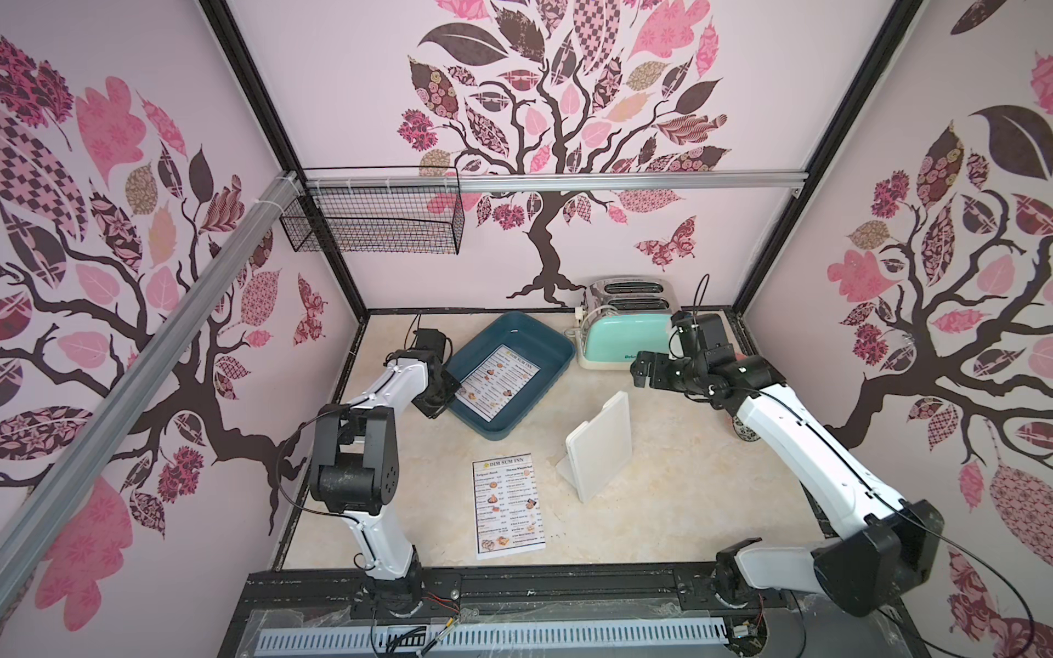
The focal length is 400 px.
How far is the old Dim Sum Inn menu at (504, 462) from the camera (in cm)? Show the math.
Actual span ≈ 14.3 cm
Edges: (473, 460), (534, 465)
Apparent span = √((534 − 473)² + (465 − 460)²) = 61 px
Distance = focal length × actual span / apparent span = 400 × 14.3 / 61 = 93.8 cm
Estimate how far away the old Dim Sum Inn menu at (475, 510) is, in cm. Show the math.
Actual span ≈ 20.6 cm
Edges: (473, 460), (477, 560)
Apparent span = √((477 − 473)² + (560 − 460)²) = 100 px
Distance = focal length × actual span / apparent span = 400 × 20.6 / 100 = 82.4 cm
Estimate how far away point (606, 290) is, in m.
1.036
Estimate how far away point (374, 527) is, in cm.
54.2
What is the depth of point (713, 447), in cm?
95.3
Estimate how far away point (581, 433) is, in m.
0.744
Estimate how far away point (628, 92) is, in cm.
81.8
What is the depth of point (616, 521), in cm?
84.8
